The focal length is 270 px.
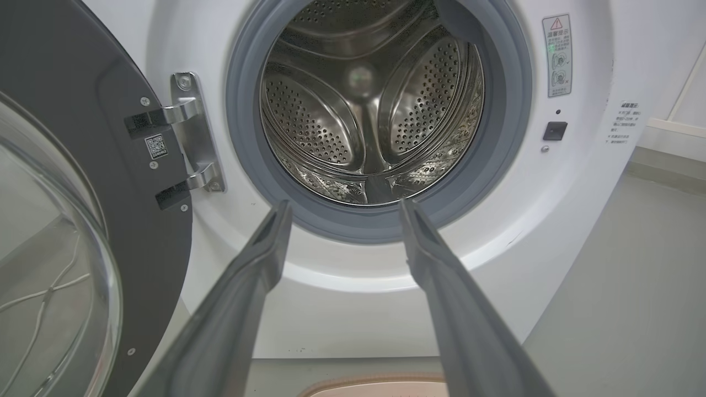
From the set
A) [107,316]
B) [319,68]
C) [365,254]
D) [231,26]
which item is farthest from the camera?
[319,68]

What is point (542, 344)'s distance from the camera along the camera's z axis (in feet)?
1.90

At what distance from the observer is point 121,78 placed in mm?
219

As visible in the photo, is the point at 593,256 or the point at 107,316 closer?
the point at 107,316

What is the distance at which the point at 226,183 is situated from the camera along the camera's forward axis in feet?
1.16

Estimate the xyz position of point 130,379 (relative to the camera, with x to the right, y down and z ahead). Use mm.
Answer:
(-231, 198, 274)

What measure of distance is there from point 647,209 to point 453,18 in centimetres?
123.6

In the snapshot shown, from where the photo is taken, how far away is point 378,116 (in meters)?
0.70

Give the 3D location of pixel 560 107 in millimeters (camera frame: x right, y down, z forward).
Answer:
(238, -95, 305)

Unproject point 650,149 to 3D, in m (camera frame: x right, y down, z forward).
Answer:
(1.410, -0.194, 1.222)

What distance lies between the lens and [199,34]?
26.7 centimetres

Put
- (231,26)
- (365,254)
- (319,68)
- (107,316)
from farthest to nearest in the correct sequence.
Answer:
(319,68), (365,254), (231,26), (107,316)

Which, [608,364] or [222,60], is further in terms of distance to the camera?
[608,364]

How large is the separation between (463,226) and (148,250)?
1.263 ft

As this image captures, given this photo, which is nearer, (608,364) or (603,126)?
(603,126)

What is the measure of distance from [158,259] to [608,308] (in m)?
0.93

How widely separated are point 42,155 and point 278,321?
0.39m

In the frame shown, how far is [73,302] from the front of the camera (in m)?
0.21

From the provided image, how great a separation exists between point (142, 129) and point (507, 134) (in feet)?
1.27

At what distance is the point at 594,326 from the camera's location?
60.6 centimetres

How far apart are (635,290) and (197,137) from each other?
1044mm

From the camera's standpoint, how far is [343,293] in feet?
1.41

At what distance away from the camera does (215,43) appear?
0.892 feet
